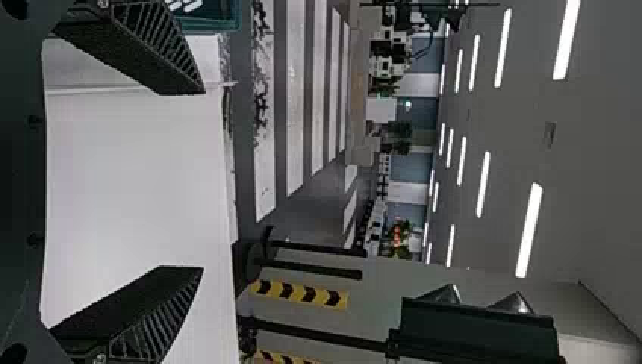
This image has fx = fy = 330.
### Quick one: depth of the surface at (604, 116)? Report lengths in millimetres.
2663 mm.

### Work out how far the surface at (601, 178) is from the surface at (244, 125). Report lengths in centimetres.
285.9 cm.

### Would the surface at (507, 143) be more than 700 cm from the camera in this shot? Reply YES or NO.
NO.

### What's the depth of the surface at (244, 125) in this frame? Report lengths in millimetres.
2348 mm.

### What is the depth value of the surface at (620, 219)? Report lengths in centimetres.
238.2 cm.

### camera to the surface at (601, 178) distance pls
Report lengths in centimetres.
263.3 cm.

